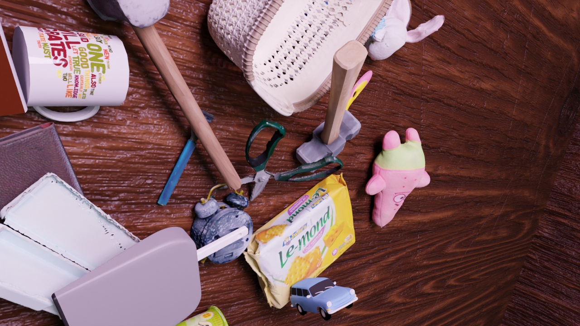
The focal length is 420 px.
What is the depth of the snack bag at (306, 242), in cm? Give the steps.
Edges: (257, 277), (351, 204)
Actual span parallel to the image plane ≈ 22.0 cm
Span in pixels = √((351 - 257)² + (277 - 204)²) = 119 px
Distance = focal length × actual span / span in pixels = 420 × 22.0 / 119 = 77.6 cm
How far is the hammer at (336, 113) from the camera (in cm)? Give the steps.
Edges: (357, 40), (308, 163)
Actual span parallel to the image plane ≈ 19.1 cm
Span in pixels = √((357 - 308)² + (163 - 40)²) = 132 px
Distance = focal length × actual span / span in pixels = 420 × 19.1 / 132 = 60.8 cm
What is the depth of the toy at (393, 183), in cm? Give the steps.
Edges: (388, 131), (387, 224)
Actual span parallel to the image plane ≈ 20.1 cm
Span in pixels = √((388 - 387)² + (224 - 131)²) = 93 px
Distance = focal length × actual span / span in pixels = 420 × 20.1 / 93 = 90.8 cm
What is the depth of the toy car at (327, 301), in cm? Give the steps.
Edges: (291, 286), (355, 301)
Actual span parallel to the image plane ≈ 11.0 cm
Span in pixels = √((355 - 291)² + (301 - 286)²) = 66 px
Distance = focal length × actual span / span in pixels = 420 × 11.0 / 66 = 70.0 cm
